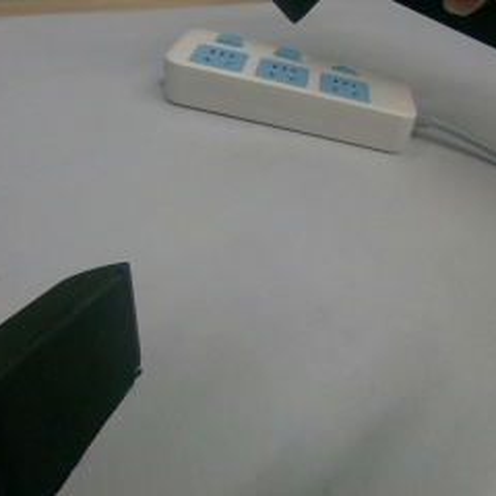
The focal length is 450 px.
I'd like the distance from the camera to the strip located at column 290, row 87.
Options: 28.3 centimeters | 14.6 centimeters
28.3 centimeters
